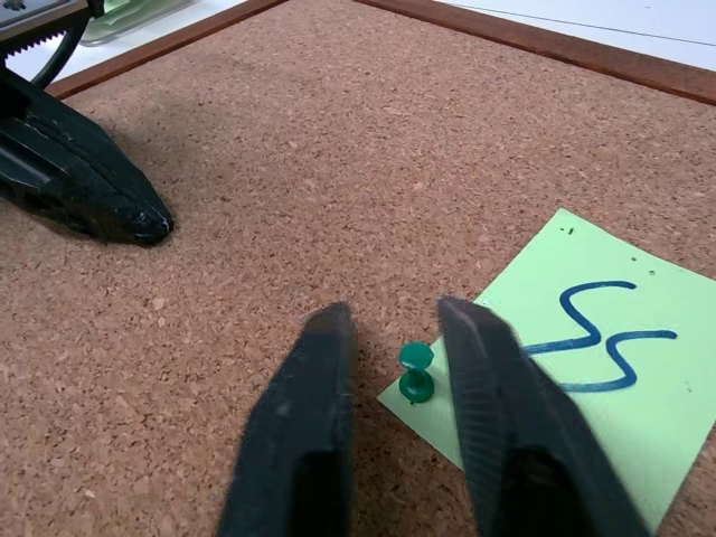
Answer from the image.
### Not the pixel distance, the real one: how far is the spot at column 595, row 47 from the spot at column 292, row 140?
5.2 in

### Tell me the distance from the viewpoint to the spot at column 422, row 303.
4.4 in

### So how far away from us is the spot at column 99, row 482 in this picture?
3.7 in

